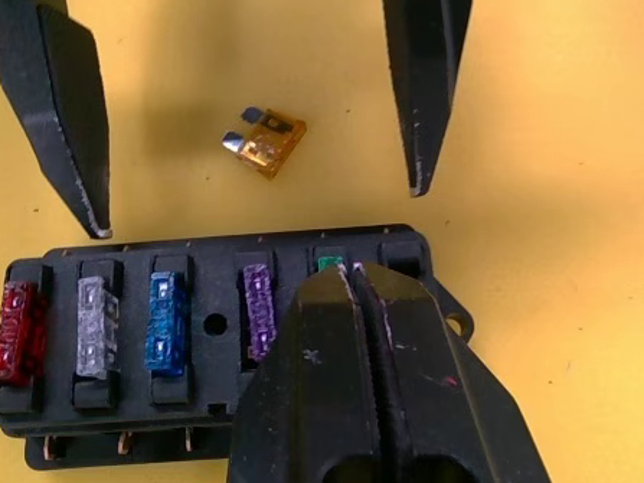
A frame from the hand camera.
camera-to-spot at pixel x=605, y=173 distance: 15 centimeters
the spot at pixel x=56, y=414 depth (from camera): 11 centimeters
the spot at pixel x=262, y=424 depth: 6 centimeters
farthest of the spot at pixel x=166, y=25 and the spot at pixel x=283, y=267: the spot at pixel x=166, y=25
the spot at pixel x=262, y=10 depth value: 17 centimeters
